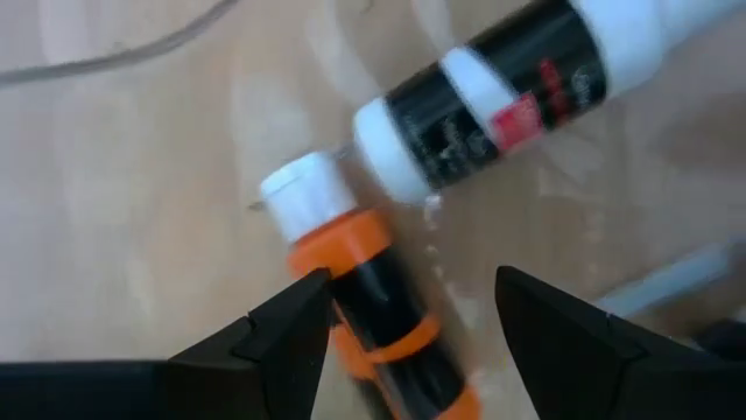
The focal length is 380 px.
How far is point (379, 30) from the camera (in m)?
0.12
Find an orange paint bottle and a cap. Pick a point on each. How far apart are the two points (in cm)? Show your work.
Orange paint bottle: at (398, 361), depth ≈ 11.4 cm
Cap: at (307, 194), depth ≈ 11.5 cm
Difference in the image plane ≈ 5.7 cm
Depth difference = 11.5 - 11.4 = 0.1 cm
Straight-line distance = √(difference in the image plane² + depth difference²) = √(5.7² + 0.1²) = 5.7 cm
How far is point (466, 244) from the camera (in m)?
0.13
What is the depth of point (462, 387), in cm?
12.0
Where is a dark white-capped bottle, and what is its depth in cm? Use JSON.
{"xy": [576, 50], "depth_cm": 9.1}
